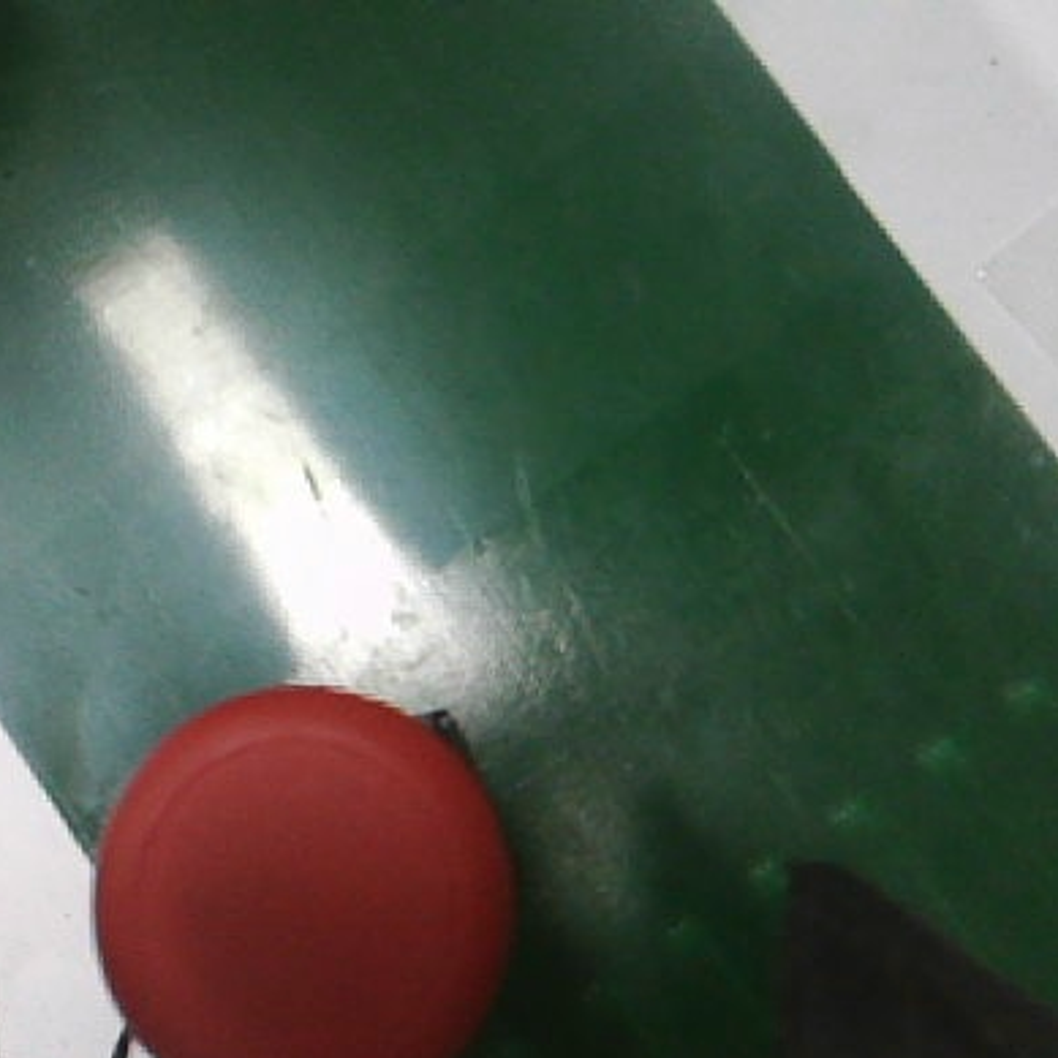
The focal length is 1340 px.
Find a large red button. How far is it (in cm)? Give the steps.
Location: (303, 896)
Opposite edges: (96, 904), (512, 904)
Apparent size = 512 - 96 = 416 px
True size ≈ 3.9 cm
Depth = focal length · true size / apparent size = 1340 · 3.9 / 416 = 12.6 cm
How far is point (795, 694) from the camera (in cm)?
19.0
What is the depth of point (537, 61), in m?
0.202
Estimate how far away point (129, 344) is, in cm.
20.2
